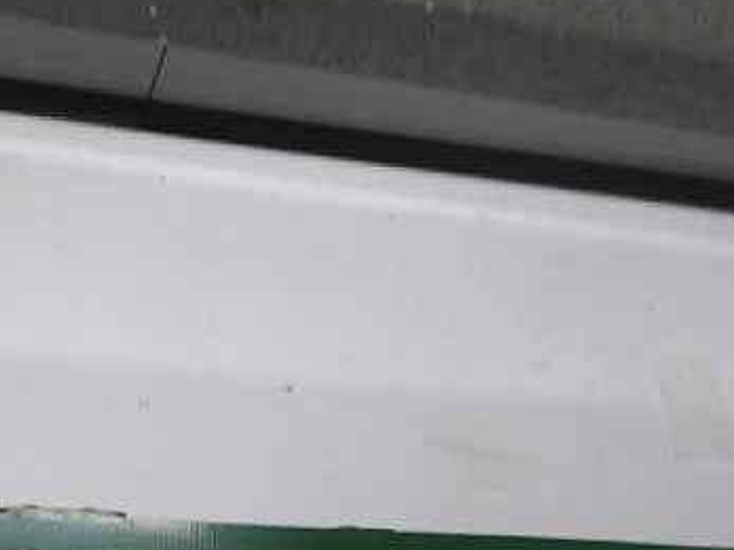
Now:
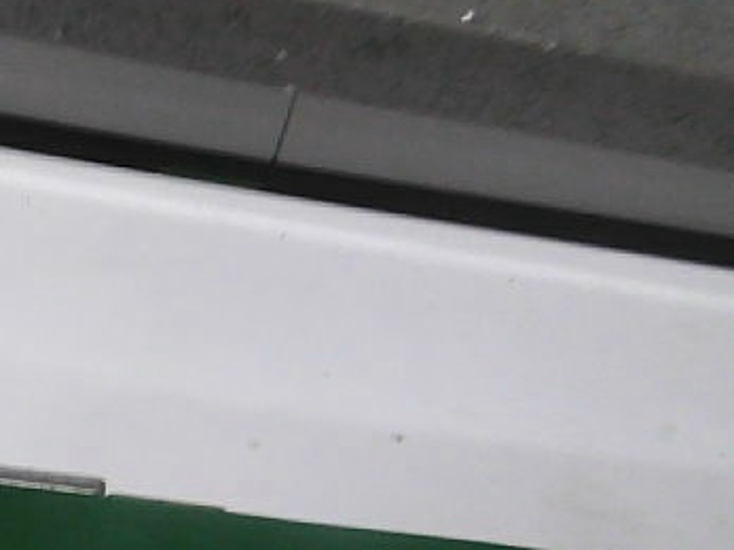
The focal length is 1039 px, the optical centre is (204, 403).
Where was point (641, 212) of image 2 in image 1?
[517, 149]
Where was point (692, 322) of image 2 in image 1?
[561, 261]
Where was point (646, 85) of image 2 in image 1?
[524, 39]
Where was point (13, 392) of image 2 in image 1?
out of view
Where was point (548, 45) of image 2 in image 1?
[428, 0]
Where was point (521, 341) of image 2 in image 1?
[399, 289]
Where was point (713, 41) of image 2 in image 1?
out of view
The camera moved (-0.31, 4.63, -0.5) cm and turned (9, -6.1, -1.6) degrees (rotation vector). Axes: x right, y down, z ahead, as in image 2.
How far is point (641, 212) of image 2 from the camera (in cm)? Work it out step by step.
Match in image 1: (517, 149)
Lens distortion: small
Corrected for the turn = (517, 149) rotated by (-9, 6.1, 1.6) degrees = (637, 321)
Parallax in y = 321 - 212 = 109 px
Pixels from centre = 321 - 403 = -82 px
Depth = (focal length * move down - pixels from centre * move ahead) / parallax = (1039 * 4.63 - (-82) * (-0.5)) / 109 = (4810.57 - 41) / 109 = 4769.57 / 109 = 43.8 cm
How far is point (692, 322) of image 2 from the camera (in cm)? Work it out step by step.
Match in image 1: (561, 261)
Lens distortion: small
Corrected for the turn = (561, 261) rotated by (-9, 6.1, 1.6) degrees = (688, 435)
Parallax in y = 435 - 322 = 113 px
Pixels from centre = 435 - 403 = 32 px
Depth = (focal length * move down - pixels from centre * move ahead) / parallax = (1039 * 4.63 - 32 * (-0.5)) / 113 = (4810.57 - (-16)) / 113 = 4826.57 / 113 = 42.7 cm
